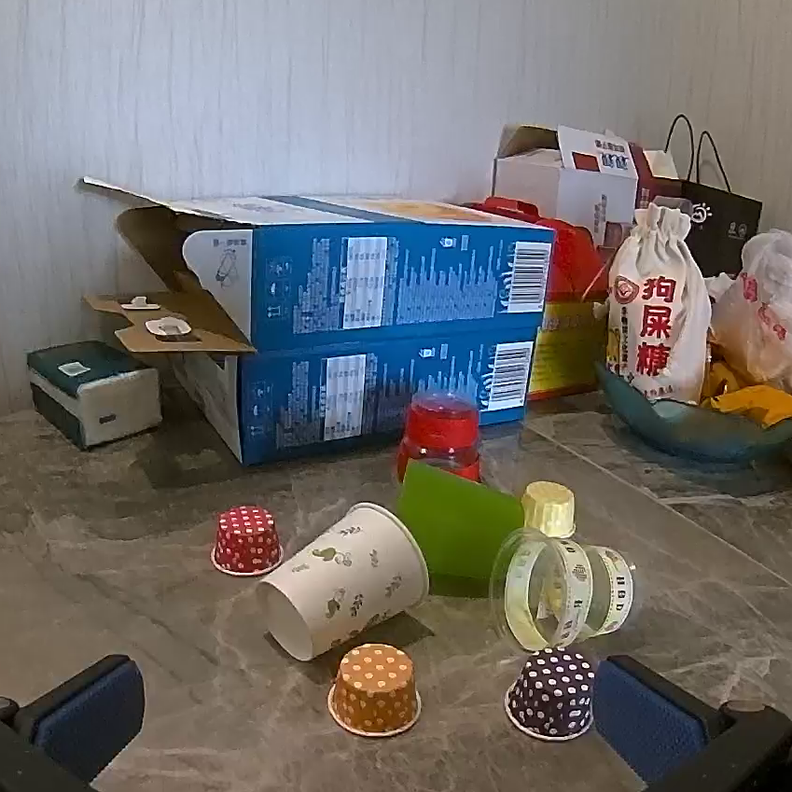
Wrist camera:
Prompt: what is distance of the small red polka-dot paper cup at pixel x=248, y=538 to the camera
In metres, please. No need to be exact.
Response: 0.43 metres.

Prompt: Give me the range from the camera to the small purple polka-dot paper cup at pixel x=551, y=695. In metres, please. No need to be exact.
Response: 0.32 metres.

Prompt: Camera distance of the small orange polka-dot paper cup at pixel x=374, y=690, in metres? No need to be exact.
Response: 0.32 metres.

Prompt: How broad is the small red polka-dot paper cup at pixel x=248, y=538, in metres? No need to be exact.
Response: 0.04 metres.

Prompt: I need the width of the small orange polka-dot paper cup at pixel x=374, y=690. In metres, please. No need to be exact.
Response: 0.04 metres.

